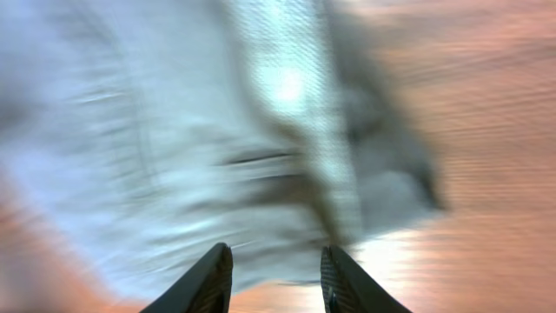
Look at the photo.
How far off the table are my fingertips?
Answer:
I'd estimate 3.8 in.
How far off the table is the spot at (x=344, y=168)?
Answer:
Its height is 0.0 in.
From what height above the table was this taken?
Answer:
It's 6.6 in up.
